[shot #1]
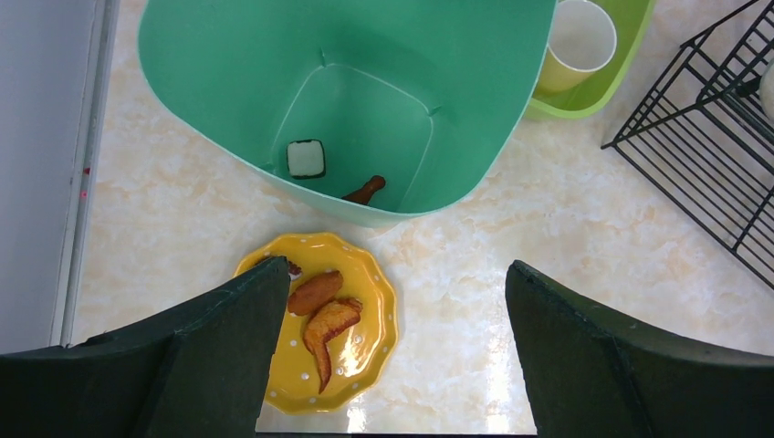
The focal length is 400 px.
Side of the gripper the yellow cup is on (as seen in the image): right
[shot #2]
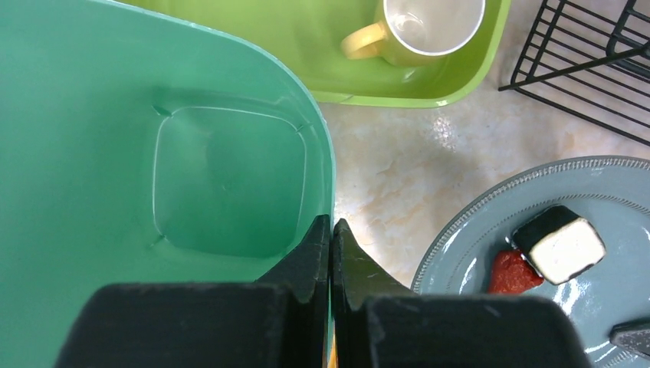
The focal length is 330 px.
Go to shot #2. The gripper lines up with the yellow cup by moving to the right.
